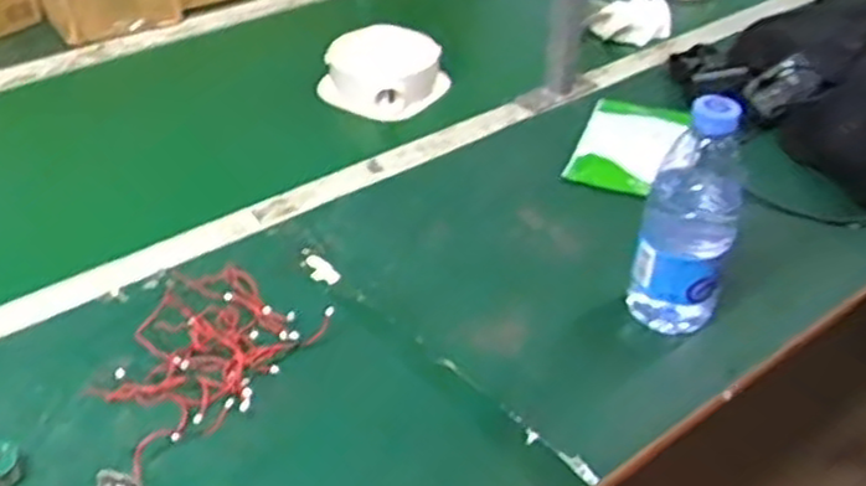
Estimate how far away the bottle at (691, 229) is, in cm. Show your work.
Edges: (721, 95), (662, 334)
Actual span ~ 18.9 cm
Span in pixels = sqrt((721 - 662)**2 + (334 - 95)**2) = 246 px
Focal length ~ 850 px
Distance from the camera = focal length * actual span / span in pixels = 850 * 18.9 / 246 = 65.3 cm
